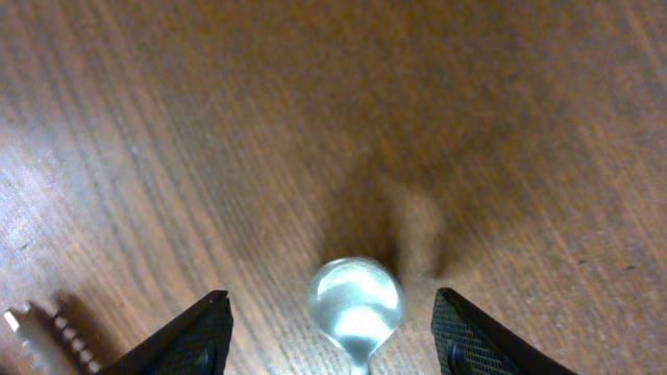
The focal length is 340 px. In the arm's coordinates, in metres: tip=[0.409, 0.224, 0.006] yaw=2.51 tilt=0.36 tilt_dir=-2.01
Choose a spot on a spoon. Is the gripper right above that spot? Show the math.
Spoon: pixel (355, 295)
Where the gripper would land: (334, 297)
Error right in the image: about 0.007 m
Error up in the image: about 0.001 m
Image right, in the arm's axes = (cos(yaw), sin(yaw)) = (cos(2.51), sin(2.51)) = (-0.807, 0.590)
Image up, in the arm's axes = (-sin(yaw), cos(yaw)) = (-0.590, -0.807)
Move = error right * image right + error up * image up = 0.007 * (-0.807, 0.590) + 0.001 * (-0.590, -0.807) = (-0.006, 0.003) m
Goal = tip + move = (0.409, 0.224) + (-0.006, 0.003) = (0.403, 0.227) m
Length of the move = sqrt((-0.006)^2 + 0.003^2) = 0.007 m
Lined up (within 0.02 m)? 0.007 < 0.02, so yes
